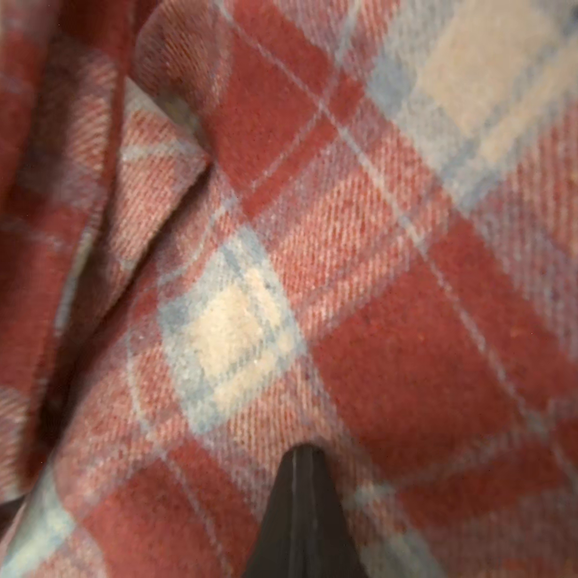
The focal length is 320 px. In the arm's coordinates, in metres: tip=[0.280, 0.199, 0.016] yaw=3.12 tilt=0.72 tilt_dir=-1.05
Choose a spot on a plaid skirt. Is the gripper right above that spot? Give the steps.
Plaid skirt: at (413, 309)
Spot straight below the gripper: (310, 470)
Offset right in the picture ≈ 0.032 m
Offset up in the picture ≈ 0.043 m
Picture right, in the arm's axes = (cos(yaw), sin(yaw)) = (cos(3.12), sin(3.12)) = (-1.000, 0.022)
Picture up, in the arm's axes = (-sin(yaw), cos(yaw)) = (-0.022, -1.000)
Move = offset right × picture right + offset up × picture up = 0.032 × (-1.000, 0.022) + 0.043 × (-0.022, -1.000) = (-0.033, -0.042) m
Target = tip + move = (0.280, 0.199) + (-0.033, -0.042) = (0.247, 0.157) m
Length of the move = √((-0.033)² + (-0.042)²) = 0.053 m
Lined up (within 0.02 m)? 0.053 ≥ 0.02, so no
